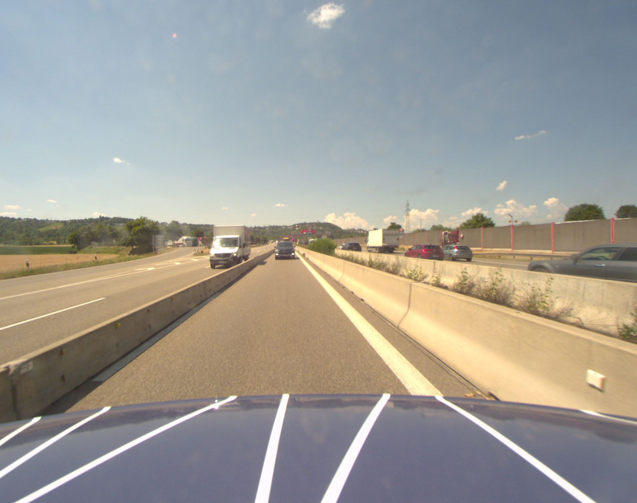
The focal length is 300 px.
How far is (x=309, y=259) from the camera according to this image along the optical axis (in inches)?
1030

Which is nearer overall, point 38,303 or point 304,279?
point 38,303

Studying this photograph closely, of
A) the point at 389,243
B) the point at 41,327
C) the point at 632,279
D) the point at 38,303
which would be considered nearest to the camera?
the point at 41,327

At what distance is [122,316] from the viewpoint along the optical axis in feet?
22.7

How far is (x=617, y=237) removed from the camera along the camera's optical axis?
30095 mm

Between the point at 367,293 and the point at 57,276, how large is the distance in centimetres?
2047

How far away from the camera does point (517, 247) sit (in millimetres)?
41740

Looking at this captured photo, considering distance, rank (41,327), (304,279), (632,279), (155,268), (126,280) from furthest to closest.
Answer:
(155,268) > (126,280) > (304,279) > (632,279) > (41,327)

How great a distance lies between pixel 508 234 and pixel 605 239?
40.3 feet

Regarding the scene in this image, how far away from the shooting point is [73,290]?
37.8 ft

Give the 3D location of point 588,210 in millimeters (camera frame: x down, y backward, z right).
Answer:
(-11104, -88190, 71263)

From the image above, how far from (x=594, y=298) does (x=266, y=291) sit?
317 inches

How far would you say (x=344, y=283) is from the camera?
34.4ft

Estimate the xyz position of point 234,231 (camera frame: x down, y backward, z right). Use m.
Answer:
(-1.49, -21.35, -6.28)

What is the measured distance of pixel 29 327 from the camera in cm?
600

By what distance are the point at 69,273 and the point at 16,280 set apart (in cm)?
397

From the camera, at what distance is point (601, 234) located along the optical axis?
31.4 metres

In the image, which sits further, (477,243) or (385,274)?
(477,243)

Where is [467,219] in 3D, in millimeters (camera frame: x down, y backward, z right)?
(-7711, -75543, 34952)

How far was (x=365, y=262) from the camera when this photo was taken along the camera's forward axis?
1933 cm

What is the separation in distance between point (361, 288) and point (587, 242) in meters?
35.1

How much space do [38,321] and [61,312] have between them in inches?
35.1

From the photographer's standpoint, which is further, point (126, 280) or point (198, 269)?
point (198, 269)
